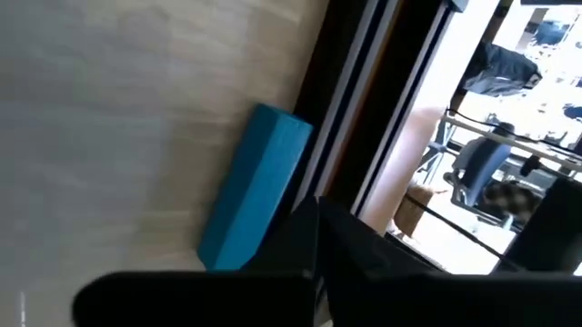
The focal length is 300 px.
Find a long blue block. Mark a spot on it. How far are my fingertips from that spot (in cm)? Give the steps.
Where the fingertips would meet: at (318, 214), depth: about 10.9 cm
Long blue block: at (257, 185), depth: about 13.7 cm
Ahead = object depth - fingertip depth = 13.7 - 10.9 = 2.8 cm
Right of the fingertips: about -2.5 cm
Down from the fingertips: about -0.8 cm
Distance = sqrt(ahead^2 + right^2 + down^2) = sqrt(2.8^2 + (-2.5)^2 + (-0.8)^2) = 3.8 cm
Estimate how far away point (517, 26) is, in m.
2.15
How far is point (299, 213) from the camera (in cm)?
8.8
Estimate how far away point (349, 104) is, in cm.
15.6
